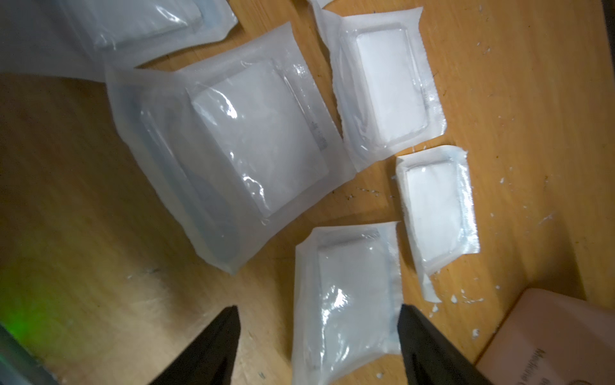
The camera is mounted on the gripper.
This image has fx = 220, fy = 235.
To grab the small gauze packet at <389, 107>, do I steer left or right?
Right
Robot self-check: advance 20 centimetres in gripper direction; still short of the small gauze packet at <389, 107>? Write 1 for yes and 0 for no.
0
